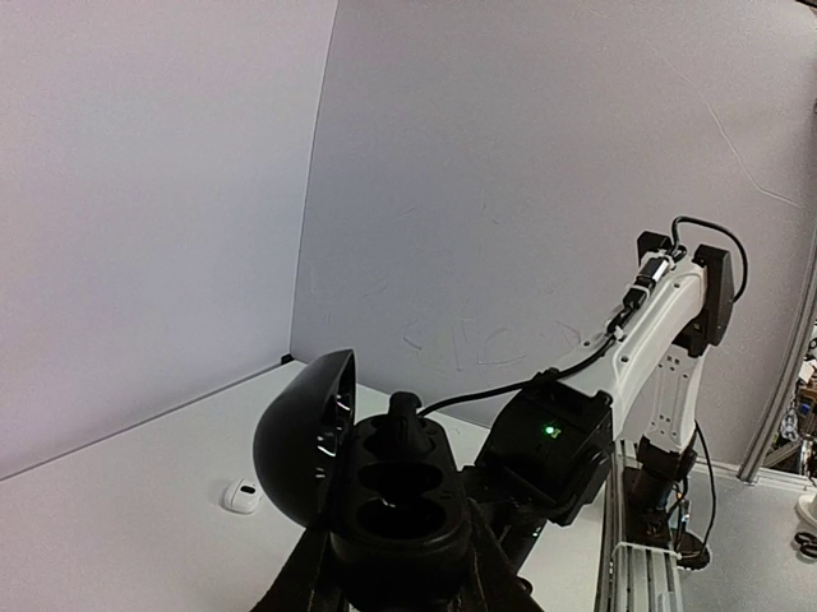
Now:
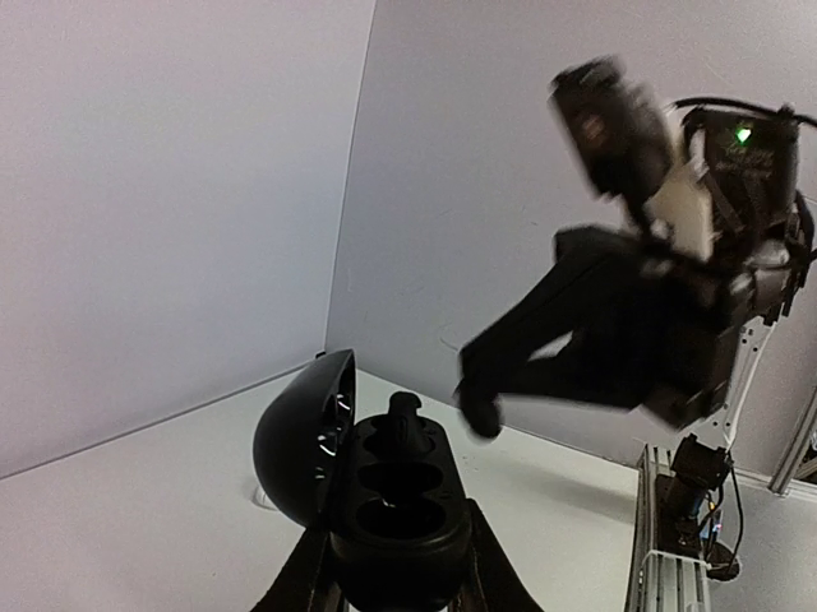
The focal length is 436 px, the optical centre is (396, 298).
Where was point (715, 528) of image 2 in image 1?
[684, 518]
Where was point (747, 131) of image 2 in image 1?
moved
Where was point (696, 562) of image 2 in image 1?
[666, 553]
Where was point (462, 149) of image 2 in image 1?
[423, 149]
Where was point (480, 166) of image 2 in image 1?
[441, 166]
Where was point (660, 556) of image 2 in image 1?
[629, 548]
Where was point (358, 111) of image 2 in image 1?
[319, 112]
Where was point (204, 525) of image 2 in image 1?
[177, 531]
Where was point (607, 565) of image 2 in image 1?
[576, 557]
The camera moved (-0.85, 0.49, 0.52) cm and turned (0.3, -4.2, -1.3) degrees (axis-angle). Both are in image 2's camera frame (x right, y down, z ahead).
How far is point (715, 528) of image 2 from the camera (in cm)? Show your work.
Same point in image 1: (684, 518)
Lens distortion: too large to triangulate
Depth by eye ≈ 46.0 cm
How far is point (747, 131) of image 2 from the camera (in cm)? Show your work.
Same point in image 1: it moved, so can't triangulate
Depth by eye ≈ 15.3 cm
